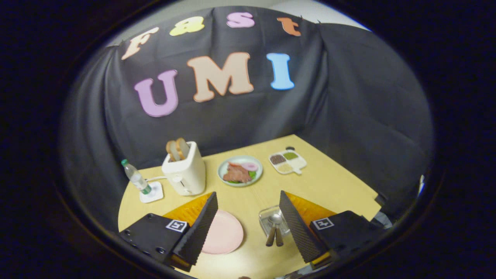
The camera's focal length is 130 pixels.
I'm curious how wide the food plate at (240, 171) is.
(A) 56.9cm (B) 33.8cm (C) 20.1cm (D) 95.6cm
C
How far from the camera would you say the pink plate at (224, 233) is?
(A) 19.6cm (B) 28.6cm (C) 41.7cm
B
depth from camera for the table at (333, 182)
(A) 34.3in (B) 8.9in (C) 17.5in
C
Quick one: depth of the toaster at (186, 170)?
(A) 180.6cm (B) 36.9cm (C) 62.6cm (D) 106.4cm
B
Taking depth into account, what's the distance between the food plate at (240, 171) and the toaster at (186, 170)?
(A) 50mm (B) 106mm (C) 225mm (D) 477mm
C
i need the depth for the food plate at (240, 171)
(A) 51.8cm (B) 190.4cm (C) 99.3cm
A
